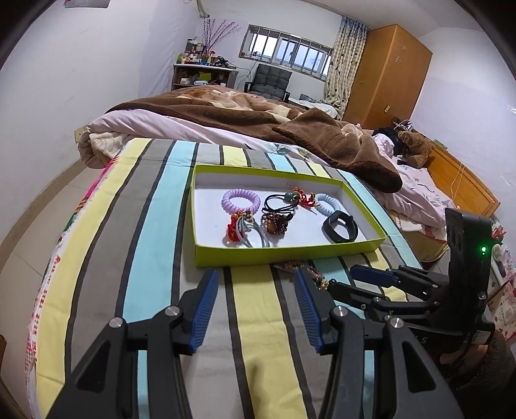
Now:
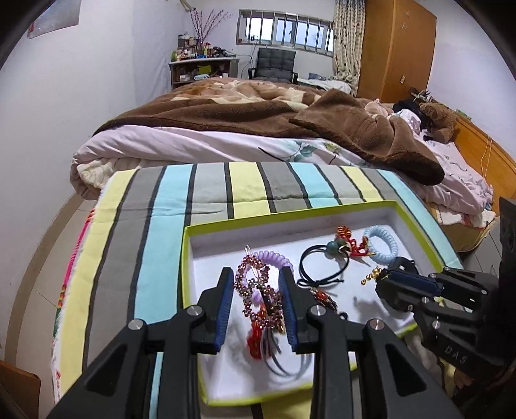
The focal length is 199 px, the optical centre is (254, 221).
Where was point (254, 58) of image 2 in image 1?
[253, 73]
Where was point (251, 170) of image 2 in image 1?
[238, 151]
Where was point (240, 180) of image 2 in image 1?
[230, 155]
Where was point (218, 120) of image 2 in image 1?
[214, 120]
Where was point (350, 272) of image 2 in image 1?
[300, 214]
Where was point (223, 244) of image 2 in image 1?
[215, 183]
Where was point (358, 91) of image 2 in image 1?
[344, 116]
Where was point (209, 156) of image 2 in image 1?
hidden
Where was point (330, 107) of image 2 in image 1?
[309, 123]
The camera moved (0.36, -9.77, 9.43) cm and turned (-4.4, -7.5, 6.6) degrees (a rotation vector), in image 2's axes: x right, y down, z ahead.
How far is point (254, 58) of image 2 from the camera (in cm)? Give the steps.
Match in image 1: (253, 73)
Lens distortion: too large to triangulate
Depth ≈ 181.6 cm
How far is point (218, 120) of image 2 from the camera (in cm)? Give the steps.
Match in image 1: (214, 120)
Lens distortion: too large to triangulate
Depth ≈ 54.9 cm
